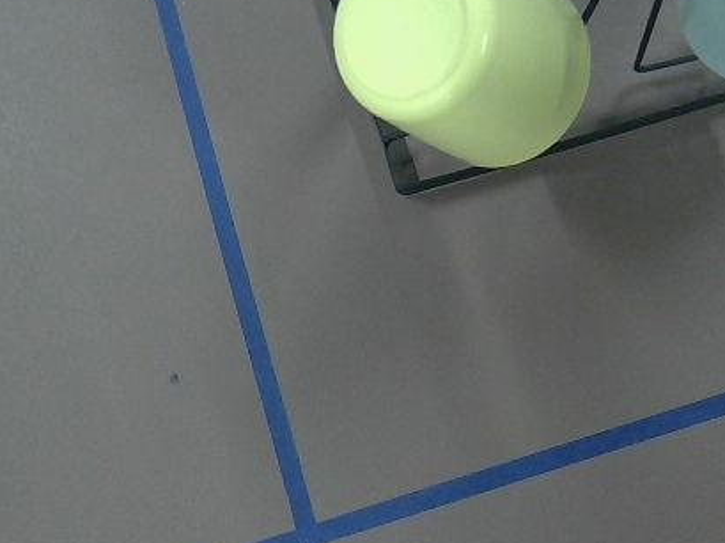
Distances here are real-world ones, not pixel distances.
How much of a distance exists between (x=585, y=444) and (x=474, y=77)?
0.681 ft

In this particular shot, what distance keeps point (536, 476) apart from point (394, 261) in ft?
0.409

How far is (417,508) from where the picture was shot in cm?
39.4

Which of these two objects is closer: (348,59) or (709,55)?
(348,59)

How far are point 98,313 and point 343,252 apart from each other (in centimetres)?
12.9

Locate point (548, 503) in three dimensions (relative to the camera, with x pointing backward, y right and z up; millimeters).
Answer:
(-386, 88, -110)

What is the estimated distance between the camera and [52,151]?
44.7 cm

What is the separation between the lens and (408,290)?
41.0cm

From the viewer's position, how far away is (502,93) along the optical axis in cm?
26.8

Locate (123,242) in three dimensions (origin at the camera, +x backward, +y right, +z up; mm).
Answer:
(-435, -123, 15)

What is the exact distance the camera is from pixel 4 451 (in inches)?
16.89

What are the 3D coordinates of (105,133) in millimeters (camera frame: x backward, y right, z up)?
(-444, -135, 73)

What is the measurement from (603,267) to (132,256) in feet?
0.785

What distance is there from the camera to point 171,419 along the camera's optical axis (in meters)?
0.418

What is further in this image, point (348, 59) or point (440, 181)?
point (440, 181)

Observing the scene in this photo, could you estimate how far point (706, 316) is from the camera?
38.6cm

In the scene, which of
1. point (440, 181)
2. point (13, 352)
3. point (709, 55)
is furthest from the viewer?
point (13, 352)

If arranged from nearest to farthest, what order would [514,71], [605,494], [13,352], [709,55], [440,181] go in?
[514,71]
[709,55]
[605,494]
[440,181]
[13,352]

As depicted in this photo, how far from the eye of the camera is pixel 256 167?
43.0 cm

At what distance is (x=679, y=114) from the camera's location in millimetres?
399

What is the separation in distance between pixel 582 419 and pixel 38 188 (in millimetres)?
303

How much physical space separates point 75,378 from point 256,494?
110 mm
